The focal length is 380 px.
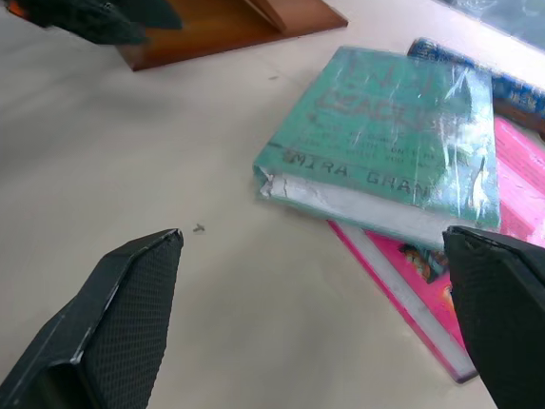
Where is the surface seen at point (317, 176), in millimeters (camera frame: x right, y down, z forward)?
(32, -20, 266)

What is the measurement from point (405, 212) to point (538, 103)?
0.294 metres

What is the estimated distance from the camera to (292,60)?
0.427 metres

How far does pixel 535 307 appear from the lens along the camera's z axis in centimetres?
6.2

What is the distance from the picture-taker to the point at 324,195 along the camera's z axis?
0.265 meters

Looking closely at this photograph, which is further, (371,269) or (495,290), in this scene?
(371,269)

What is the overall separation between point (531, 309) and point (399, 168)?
0.215m

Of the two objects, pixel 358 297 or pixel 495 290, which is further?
pixel 358 297

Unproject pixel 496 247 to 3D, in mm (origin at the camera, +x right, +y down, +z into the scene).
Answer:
(47, 9, 77)

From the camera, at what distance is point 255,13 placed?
0.457 metres

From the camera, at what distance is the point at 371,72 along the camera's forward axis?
1.180 ft

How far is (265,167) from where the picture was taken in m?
0.269

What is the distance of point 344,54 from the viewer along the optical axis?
15.22 inches

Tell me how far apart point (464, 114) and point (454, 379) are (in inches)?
8.23

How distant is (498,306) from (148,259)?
2.83 inches

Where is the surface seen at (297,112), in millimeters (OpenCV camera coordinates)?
(20, -76, 311)

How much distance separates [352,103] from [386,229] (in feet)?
0.402

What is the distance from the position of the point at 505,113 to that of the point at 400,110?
0.206 metres

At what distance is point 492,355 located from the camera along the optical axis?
0.075 m

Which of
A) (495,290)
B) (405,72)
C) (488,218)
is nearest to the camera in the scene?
(495,290)

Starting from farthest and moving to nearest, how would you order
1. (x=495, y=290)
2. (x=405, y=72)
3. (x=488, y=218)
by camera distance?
1. (x=405, y=72)
2. (x=488, y=218)
3. (x=495, y=290)

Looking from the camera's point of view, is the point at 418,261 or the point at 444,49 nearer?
the point at 418,261

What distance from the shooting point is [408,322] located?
10.06 inches
